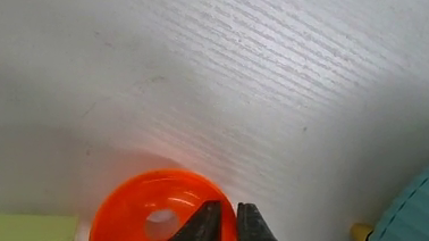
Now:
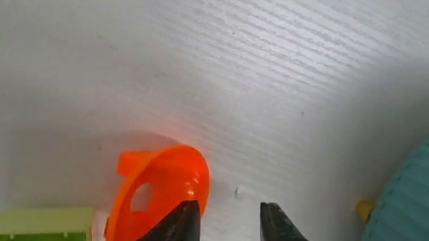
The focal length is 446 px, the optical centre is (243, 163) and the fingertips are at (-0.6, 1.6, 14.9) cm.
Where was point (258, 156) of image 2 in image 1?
[255, 171]
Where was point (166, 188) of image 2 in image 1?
[157, 200]
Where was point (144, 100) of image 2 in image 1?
[140, 105]
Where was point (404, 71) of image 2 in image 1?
[411, 92]
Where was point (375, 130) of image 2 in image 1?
[376, 151]
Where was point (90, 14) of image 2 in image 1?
[87, 8]
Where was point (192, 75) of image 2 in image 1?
[192, 82]
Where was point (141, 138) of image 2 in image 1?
[133, 144]
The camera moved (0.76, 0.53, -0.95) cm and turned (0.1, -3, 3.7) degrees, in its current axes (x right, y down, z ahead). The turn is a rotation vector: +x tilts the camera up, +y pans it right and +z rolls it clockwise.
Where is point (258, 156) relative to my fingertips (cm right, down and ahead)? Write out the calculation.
Same point in image 1: (255, 171)
Lens distortion: small
Corrected for the turn = (255, 171) rotated by (-0.1, 3, -3.7) degrees = (279, 170)
Disparity in x = 279 − 258 = 21 px
Pixels from centre = 279 − 243 = 36 px
Depth = (focal length × move right − pixels from centre × move ahead) / disparity = (446 × 0.76 − 36 × (-0.95)) / 21 = (338.96 − (-34.2)) / 21 = 373.16 / 21 = 17.8 cm
Right of the camera = (x − centre x) × depth / focal length = (258 − 243) × 17.8 / 446 = 0.6 cm
Down from the camera = (y − centre y) × depth / focal length = (156 − 163) × 17.8 / 446 = -0.3 cm
From the fingertips = (right, down, depth) − fingertips = (0.6, -0.3, 17.8) − (-0.6, 1.6, 14.9) = (1.2, -1.9, 2.9) cm
Between the fingers? no
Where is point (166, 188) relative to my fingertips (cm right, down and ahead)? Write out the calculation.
Same point in image 1: (157, 200)
Lens distortion: small
Corrected for the turn = (157, 200) rotated by (-0.1, 3, -3.7) degrees = (184, 205)
Disparity in x = 184 − 166 = 18 px
Pixels from centre = 184 − 243 = -59 px
Depth = (focal length × move right − pixels from centre × move ahead) / disparity = (446 × 0.76 − (-59) × (-0.95)) / 18 = (338.96 − 56.05) / 18 = 282.91 / 18 = 15.7 cm
Right of the camera = (x − centre x) × depth / focal length = (166 − 243) × 15.7 / 446 = -2.7 cm
Down from the camera = (y − centre y) × depth / focal length = (188 − 163) × 15.7 / 446 = 0.9 cm
From the fingertips = (right, down, depth) − fingertips = (-2.7, 0.9, 15.7) − (-0.6, 1.6, 14.9) = (-2.1, -0.7, 0.8) cm
Between the fingers? maybe
